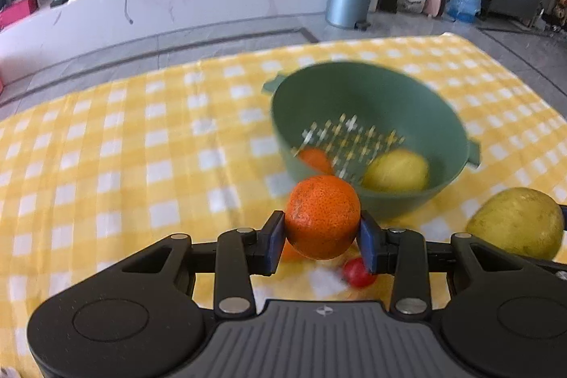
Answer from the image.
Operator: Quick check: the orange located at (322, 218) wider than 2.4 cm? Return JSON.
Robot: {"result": true}
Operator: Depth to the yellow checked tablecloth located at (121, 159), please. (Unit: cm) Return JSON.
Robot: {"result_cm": 29.2}
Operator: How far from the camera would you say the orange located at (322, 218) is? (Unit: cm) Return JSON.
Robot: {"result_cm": 12.8}
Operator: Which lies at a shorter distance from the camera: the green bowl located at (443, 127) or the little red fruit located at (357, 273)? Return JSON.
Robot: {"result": "little red fruit"}
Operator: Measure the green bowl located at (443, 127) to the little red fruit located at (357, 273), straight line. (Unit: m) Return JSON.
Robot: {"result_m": 0.186}
